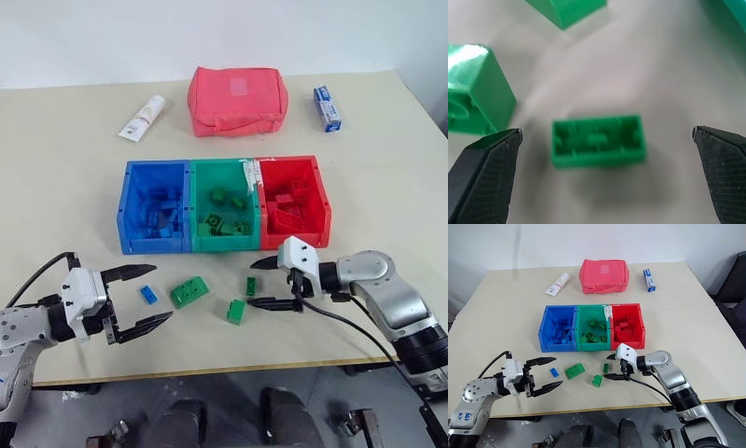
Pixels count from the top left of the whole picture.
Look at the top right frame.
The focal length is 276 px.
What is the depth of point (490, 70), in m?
0.098
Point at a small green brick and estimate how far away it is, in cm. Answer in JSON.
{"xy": [598, 140], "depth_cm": 10.1}
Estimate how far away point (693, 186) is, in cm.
9.9
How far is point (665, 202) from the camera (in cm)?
9.8
